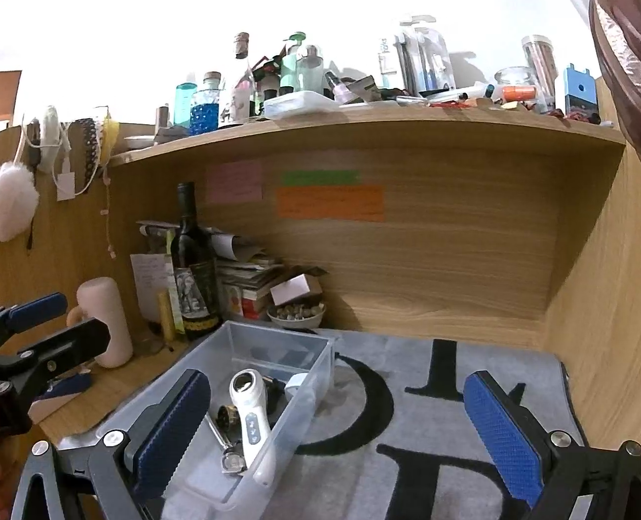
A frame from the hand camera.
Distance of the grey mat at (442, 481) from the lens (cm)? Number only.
22.1
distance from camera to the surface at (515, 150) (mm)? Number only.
392
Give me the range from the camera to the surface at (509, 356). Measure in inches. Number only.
15.6
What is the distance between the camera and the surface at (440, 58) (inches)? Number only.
15.3
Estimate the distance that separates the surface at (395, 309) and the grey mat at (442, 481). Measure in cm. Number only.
35.9
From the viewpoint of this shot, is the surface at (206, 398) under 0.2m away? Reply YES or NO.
YES
